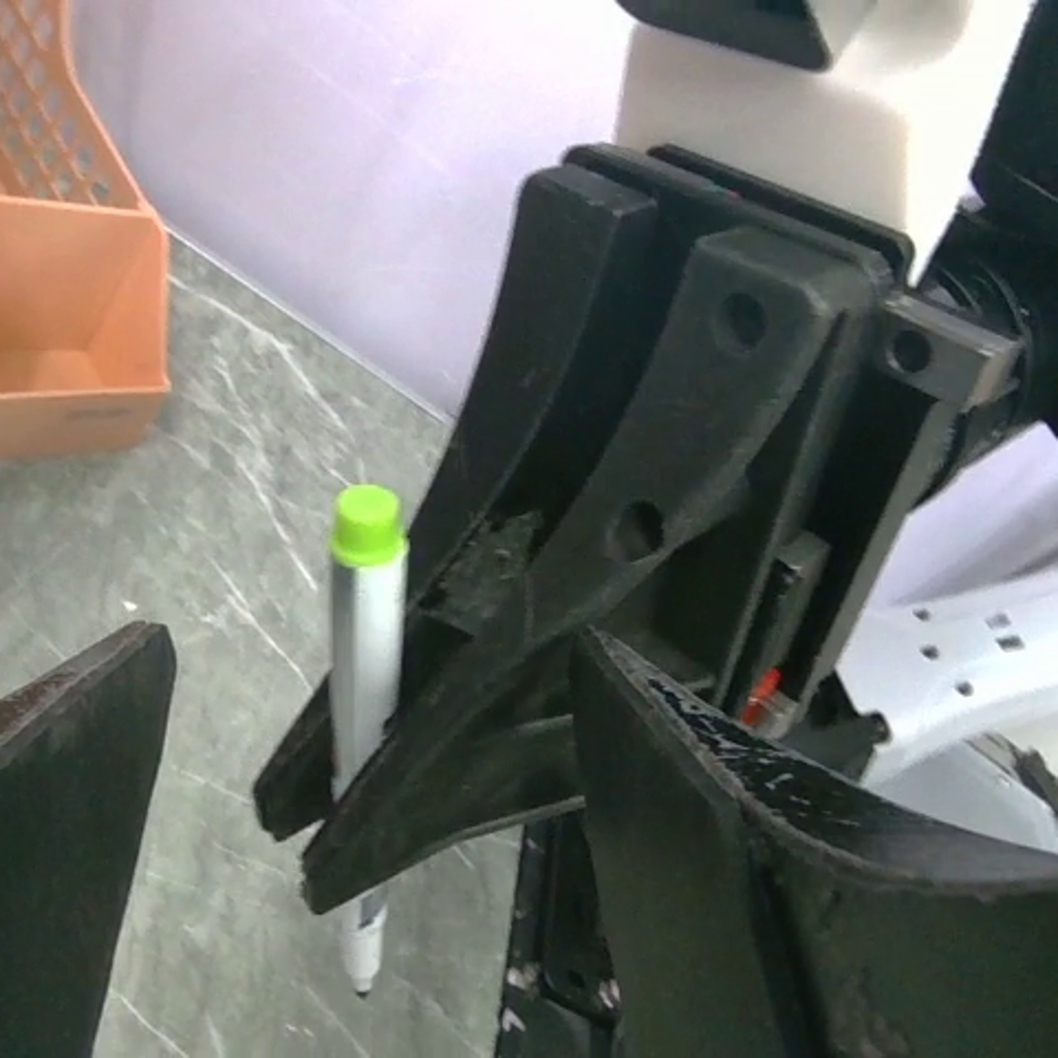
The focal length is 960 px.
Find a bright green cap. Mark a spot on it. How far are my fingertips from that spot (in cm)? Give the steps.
Where the fingertips would meet: at (368, 647), depth: about 14.9 cm
Bright green cap: at (366, 516), depth: about 12.8 cm
Forward = object depth - fingertip depth = 12.8 - 14.9 = -2.1 cm
Right of the fingertips: about 0.1 cm
Down from the fingertips: about -2.0 cm
Distance = sqrt(forward^2 + right^2 + down^2) = sqrt((-2.1)^2 + 0.1^2 + (-2.0)^2) = 2.9 cm
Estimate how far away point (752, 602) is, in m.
0.16
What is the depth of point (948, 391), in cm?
12.9
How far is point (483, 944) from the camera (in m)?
0.41
